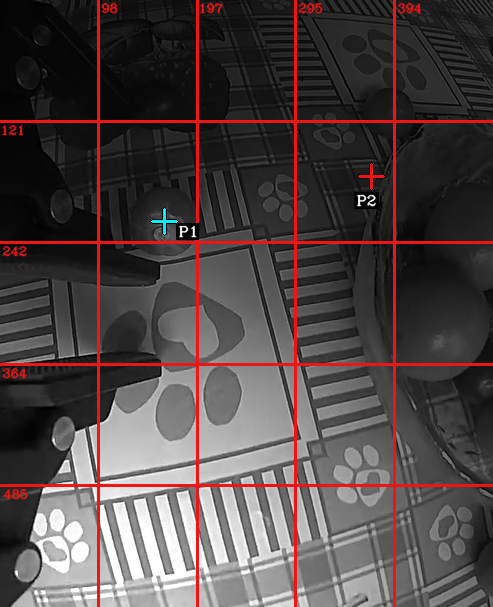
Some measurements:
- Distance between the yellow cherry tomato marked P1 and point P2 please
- 3.4 inches.
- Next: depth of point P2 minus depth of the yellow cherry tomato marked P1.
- 1.3 inches.
